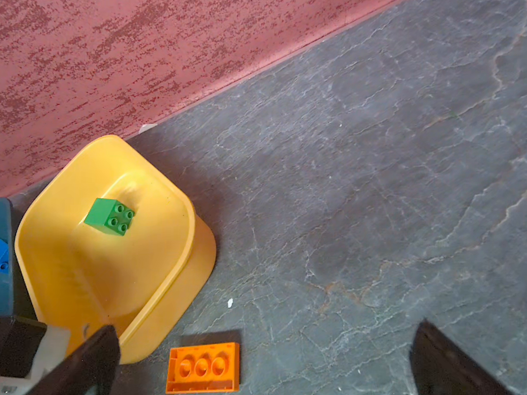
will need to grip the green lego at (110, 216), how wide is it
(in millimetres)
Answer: 51 mm.
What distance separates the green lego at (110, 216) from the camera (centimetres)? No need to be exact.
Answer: 35 cm.
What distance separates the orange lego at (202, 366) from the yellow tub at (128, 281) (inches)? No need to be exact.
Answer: 5 in.
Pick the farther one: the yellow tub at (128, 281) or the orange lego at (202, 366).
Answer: The yellow tub.
